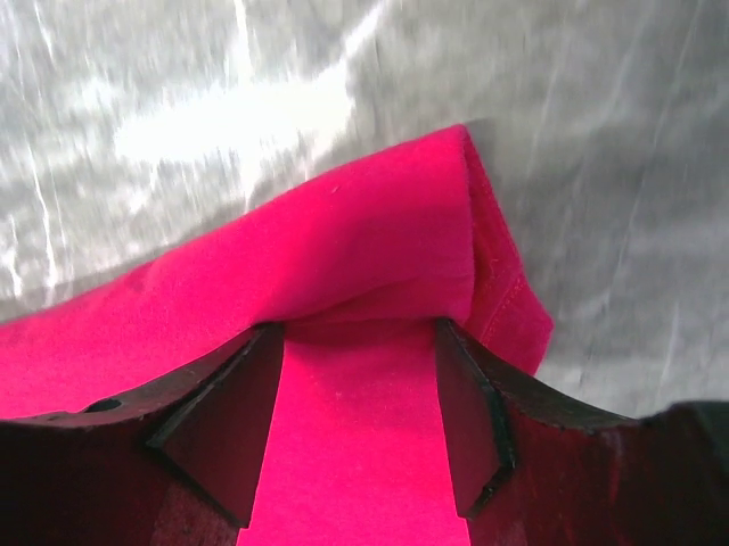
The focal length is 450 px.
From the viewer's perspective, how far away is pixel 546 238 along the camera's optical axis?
0.449ft

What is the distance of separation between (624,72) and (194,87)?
0.403 feet

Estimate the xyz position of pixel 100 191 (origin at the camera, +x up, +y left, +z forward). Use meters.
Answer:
(0.027, 0.094, 0.153)

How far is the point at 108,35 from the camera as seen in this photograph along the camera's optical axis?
0.438ft

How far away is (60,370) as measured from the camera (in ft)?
0.551

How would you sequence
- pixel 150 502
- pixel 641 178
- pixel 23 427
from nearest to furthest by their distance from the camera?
pixel 23 427 → pixel 150 502 → pixel 641 178

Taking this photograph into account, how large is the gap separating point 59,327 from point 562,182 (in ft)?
0.598

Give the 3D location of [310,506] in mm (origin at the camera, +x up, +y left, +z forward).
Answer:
(-99, 26, 186)

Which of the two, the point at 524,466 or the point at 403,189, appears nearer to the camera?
the point at 524,466

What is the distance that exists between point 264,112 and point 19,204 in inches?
3.95

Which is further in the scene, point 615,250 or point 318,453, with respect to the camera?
point 318,453

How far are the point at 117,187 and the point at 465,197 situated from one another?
0.116 m

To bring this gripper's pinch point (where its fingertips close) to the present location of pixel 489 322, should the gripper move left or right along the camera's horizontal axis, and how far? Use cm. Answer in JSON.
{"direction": "right", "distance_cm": 4.3}

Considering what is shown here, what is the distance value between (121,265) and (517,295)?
140 mm

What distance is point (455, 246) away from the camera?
0.439 feet

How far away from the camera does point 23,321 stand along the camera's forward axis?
0.175 m

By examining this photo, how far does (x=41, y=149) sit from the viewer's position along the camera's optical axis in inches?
5.91

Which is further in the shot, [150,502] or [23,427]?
[150,502]

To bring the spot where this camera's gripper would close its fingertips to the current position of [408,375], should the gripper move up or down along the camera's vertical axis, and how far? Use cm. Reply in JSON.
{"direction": "down", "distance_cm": 1.8}

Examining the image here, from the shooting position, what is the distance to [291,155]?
0.456 ft

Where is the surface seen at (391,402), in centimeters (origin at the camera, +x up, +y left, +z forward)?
(-4.8, -0.6, 16.2)

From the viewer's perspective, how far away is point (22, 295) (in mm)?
174

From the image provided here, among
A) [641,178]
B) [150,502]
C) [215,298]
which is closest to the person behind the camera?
[150,502]

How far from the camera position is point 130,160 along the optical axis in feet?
0.483

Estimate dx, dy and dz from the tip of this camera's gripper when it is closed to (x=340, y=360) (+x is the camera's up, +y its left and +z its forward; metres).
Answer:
(-0.013, 0.007, 0.008)

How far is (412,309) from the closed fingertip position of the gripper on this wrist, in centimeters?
1.9

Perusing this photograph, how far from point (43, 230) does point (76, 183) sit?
25 millimetres
